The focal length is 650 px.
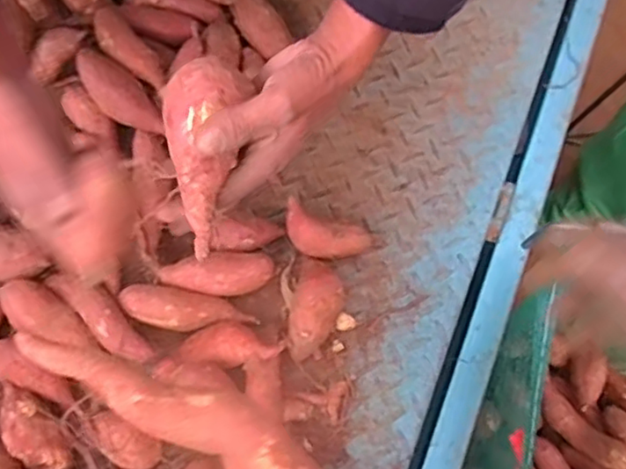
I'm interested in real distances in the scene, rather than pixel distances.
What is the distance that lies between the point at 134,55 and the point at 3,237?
0.758 feet

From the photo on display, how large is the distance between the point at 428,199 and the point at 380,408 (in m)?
0.24

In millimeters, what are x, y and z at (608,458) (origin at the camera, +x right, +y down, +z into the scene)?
(378, 286, 822)

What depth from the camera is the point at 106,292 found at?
65.8cm

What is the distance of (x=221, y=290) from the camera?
65.9cm

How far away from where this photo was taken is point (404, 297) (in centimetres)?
70.0

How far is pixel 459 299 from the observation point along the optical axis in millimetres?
692

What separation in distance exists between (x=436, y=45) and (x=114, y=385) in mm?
577

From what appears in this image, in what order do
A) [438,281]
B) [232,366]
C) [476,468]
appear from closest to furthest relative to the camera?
[232,366], [438,281], [476,468]

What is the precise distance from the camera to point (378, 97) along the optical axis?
0.77 meters

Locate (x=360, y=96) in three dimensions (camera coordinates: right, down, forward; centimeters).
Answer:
(5.6, -16.5, 77.4)

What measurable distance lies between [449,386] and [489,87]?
1.183 feet

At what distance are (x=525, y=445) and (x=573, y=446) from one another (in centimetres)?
32.2

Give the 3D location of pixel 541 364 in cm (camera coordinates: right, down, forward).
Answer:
(20.8, 11.9, 58.9)

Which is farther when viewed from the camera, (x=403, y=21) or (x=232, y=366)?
(x=232, y=366)

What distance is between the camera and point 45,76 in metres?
0.72

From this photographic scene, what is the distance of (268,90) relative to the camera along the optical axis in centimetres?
45.2

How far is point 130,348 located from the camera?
63.6 centimetres

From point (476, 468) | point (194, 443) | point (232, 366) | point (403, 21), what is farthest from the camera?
point (476, 468)

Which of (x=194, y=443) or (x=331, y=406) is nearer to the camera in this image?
(x=194, y=443)

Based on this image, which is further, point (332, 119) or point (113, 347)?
point (332, 119)

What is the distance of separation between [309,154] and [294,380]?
0.849 feet

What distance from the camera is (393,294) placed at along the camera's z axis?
2.306ft
